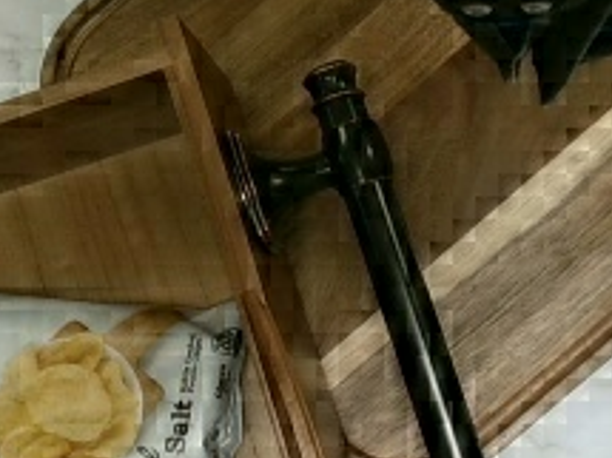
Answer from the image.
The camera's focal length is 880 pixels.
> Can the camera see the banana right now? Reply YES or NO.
NO
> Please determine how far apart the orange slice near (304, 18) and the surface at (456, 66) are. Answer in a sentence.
This image doesn't seem to have an orange slice in it.
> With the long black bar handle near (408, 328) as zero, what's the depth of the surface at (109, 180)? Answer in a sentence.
How much farther the surface at (109, 180) is than the long black bar handle near (408, 328) from the camera: 3.1 inches.
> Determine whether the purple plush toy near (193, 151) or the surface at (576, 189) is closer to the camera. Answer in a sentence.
No purple plush toy in view, so I can't say.
